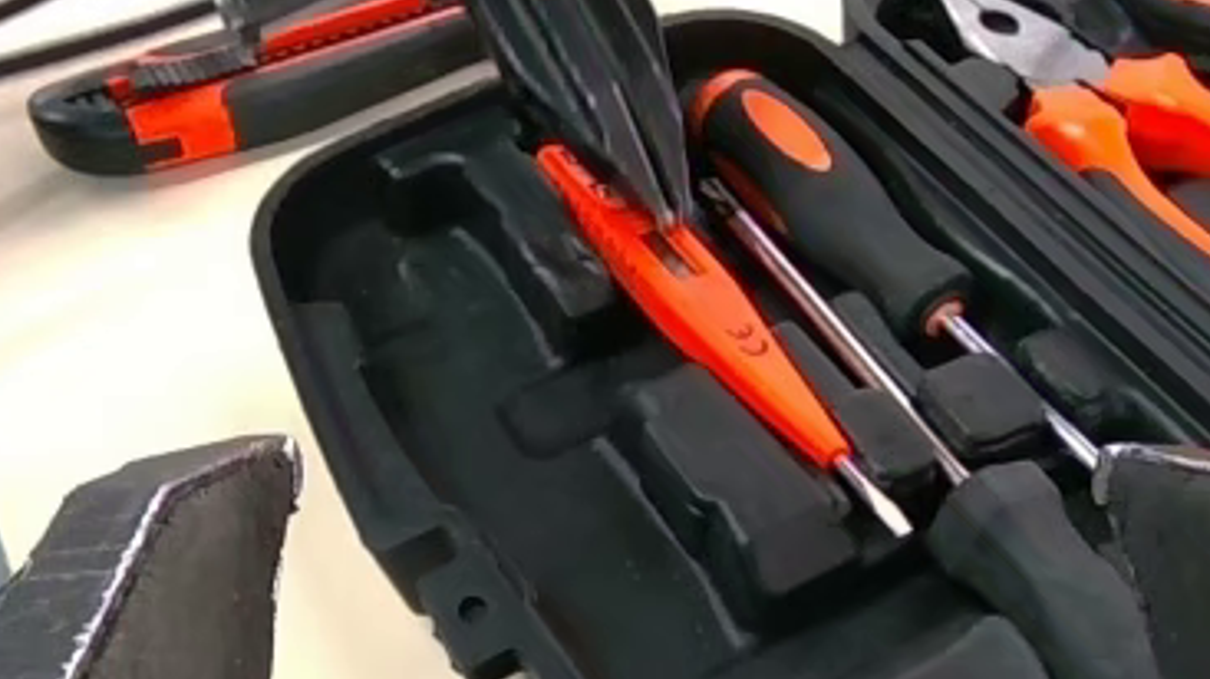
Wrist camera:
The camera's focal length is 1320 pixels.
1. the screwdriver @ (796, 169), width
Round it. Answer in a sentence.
To grasp the screwdriver @ (796, 169), the gripper must open about 2 cm.
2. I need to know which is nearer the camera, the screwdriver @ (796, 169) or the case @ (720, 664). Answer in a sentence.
Of the screwdriver @ (796, 169) and the case @ (720, 664), the shallower in depth is the case.
